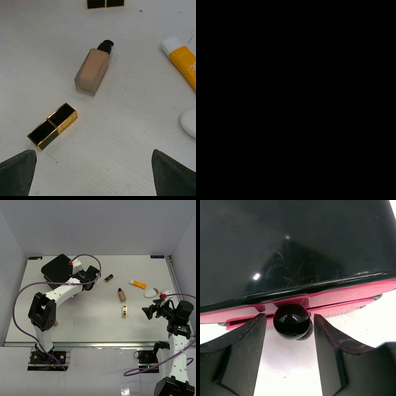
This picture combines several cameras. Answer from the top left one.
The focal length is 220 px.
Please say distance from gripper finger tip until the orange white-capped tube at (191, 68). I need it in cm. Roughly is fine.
Approximately 27 centimeters.
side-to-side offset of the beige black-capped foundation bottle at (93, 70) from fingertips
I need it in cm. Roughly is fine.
1 centimeter to the left.
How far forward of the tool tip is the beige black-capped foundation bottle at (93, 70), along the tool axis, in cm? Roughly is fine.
Approximately 20 centimeters.
